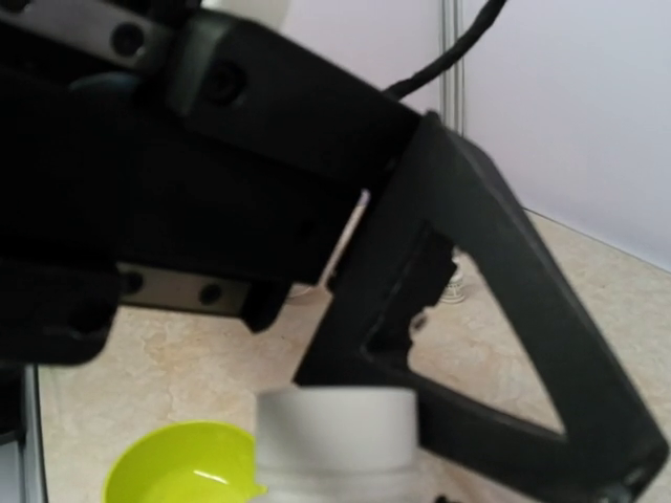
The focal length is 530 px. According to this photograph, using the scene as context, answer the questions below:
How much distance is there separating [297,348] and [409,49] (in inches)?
22.42

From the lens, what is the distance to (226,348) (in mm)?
546

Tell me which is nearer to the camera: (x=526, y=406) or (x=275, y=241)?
(x=275, y=241)

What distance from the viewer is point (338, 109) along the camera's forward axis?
9.9 cm

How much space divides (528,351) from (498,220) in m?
0.024

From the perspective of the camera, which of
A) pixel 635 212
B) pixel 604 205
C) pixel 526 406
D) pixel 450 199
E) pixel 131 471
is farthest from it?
pixel 604 205

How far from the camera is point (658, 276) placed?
598 mm

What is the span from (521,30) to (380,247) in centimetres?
76.9

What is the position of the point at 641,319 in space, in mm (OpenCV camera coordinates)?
(335, 72, 526)

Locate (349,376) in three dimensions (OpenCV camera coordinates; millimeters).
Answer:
(4, 27, 116)

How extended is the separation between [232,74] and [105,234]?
35 millimetres

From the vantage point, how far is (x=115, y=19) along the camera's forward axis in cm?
8.0

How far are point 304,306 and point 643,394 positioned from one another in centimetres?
36.3

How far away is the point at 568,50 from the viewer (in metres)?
0.688

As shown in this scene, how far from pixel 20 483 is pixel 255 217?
0.420 m

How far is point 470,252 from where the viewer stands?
99 mm

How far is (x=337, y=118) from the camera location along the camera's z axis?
99 mm

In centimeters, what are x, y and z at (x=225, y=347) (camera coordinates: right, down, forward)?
(-10.9, 10.0, 54.9)

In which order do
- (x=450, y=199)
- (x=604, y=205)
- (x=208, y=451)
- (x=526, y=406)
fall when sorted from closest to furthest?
1. (x=450, y=199)
2. (x=208, y=451)
3. (x=526, y=406)
4. (x=604, y=205)

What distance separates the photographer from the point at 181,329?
1.916 ft

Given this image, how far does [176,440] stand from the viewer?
0.373 metres

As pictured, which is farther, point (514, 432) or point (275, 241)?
point (275, 241)

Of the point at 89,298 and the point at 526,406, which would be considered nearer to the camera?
the point at 89,298
